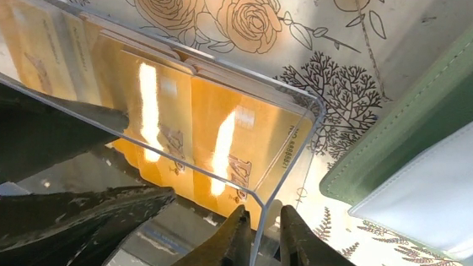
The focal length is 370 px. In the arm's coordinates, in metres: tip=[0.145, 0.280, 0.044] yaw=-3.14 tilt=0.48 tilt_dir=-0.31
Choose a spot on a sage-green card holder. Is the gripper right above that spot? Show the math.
Sage-green card holder: pixel (464, 91)
Where the gripper would land: (292, 170)
Gap right in the picture ≈ 0.055 m
Gap up in the picture ≈ 0.058 m
Picture right, in the arm's axes = (cos(yaw), sin(yaw)) = (cos(-3.14), sin(-3.14)) = (-1.000, -0.002)
Picture up, in the arm's axes = (-sin(yaw), cos(yaw)) = (0.002, -1.000)
Move = gap right × picture right + gap up × picture up = 0.055 × (-1.000, -0.002) + 0.058 × (0.002, -1.000) = (-0.055, -0.058) m
Goal = tip + move = (0.145, 0.280) + (-0.055, -0.058) = (0.090, 0.222) m
Length of the move = √((-0.055)² + (-0.058)²) = 0.080 m
Lined up (within 0.02 m)? 0.080 ≥ 0.02, so no
